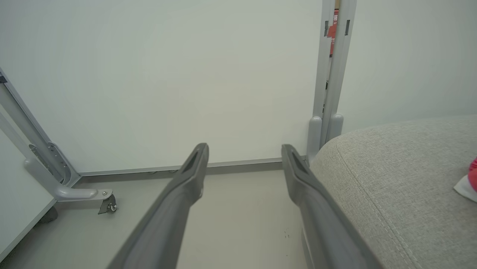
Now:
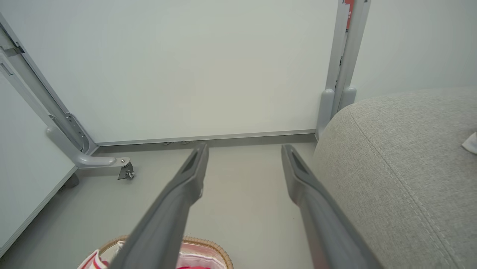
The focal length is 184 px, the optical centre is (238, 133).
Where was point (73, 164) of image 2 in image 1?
[51, 197]
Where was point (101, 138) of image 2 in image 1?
[83, 168]
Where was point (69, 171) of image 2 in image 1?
[48, 204]
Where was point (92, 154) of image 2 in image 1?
[73, 185]
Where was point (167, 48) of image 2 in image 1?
[153, 79]
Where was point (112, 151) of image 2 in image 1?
[95, 181]
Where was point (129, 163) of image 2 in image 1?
[112, 196]
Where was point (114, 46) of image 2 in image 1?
[100, 76]
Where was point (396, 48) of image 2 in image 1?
[379, 76]
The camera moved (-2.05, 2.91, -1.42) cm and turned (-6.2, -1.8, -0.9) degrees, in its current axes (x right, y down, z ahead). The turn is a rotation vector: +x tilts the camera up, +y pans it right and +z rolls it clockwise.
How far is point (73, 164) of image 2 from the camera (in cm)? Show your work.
Same point in image 1: (51, 197)
Lens distortion: too large to triangulate
Depth ≈ 66.5 cm
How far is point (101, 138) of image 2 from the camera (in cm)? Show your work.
Same point in image 1: (83, 168)
Lens distortion: small
With the camera's turn undone = (83, 168) rotated by (6.2, 1.8, 0.9) degrees = (94, 145)
Disparity in x = 94 − 101 = -7 px, too small to triangulate
Depth ≈ 76.7 cm
